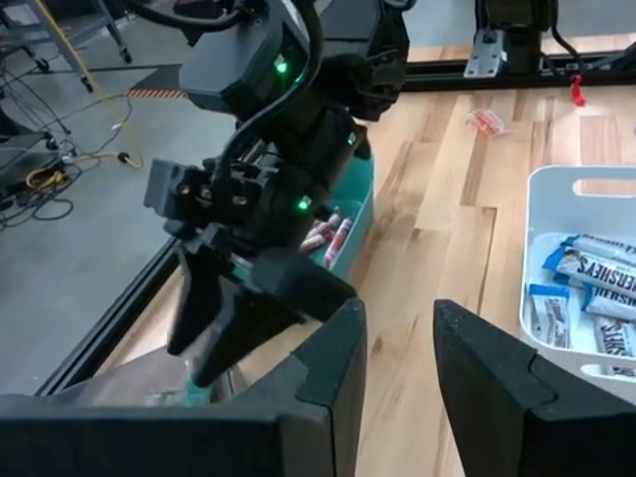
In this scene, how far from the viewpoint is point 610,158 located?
476mm

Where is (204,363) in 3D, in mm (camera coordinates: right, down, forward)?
(-70, 78, 274)

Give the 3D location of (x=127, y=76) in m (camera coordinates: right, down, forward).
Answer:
(-1.696, -1.461, 4.041)

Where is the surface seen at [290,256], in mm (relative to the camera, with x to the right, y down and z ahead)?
(-14, 10, 235)

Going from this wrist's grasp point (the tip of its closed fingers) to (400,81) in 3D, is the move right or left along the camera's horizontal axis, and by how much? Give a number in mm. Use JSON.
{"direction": "right", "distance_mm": 40}

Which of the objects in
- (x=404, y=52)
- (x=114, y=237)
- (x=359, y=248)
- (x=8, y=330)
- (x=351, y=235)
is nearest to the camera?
(x=404, y=52)

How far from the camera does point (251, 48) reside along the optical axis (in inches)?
9.23

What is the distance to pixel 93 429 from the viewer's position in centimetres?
3.7

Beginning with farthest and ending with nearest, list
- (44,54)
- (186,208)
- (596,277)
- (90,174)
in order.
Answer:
1. (44,54)
2. (90,174)
3. (596,277)
4. (186,208)

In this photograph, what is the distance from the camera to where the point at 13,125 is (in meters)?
3.38

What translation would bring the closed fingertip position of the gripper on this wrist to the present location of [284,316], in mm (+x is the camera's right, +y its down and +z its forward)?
(-42, 30, 172)

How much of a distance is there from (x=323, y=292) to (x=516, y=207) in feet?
1.05

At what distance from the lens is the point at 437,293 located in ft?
1.33

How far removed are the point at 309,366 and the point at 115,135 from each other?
348.9cm

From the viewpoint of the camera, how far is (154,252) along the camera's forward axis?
6.782ft

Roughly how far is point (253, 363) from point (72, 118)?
384.5 centimetres

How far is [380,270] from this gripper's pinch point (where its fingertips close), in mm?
343

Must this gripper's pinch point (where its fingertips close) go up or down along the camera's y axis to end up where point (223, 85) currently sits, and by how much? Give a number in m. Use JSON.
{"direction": "up", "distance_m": 0.101}

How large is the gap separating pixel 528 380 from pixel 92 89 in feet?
15.01

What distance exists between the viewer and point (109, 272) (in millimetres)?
2046

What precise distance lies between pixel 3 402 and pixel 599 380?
1.424 ft

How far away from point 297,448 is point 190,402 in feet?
1.18

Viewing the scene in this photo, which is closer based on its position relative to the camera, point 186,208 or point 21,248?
point 186,208

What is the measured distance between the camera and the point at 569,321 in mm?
332

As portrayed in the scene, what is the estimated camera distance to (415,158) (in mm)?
575

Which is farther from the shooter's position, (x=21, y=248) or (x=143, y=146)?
(x=143, y=146)

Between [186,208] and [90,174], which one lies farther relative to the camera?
[90,174]
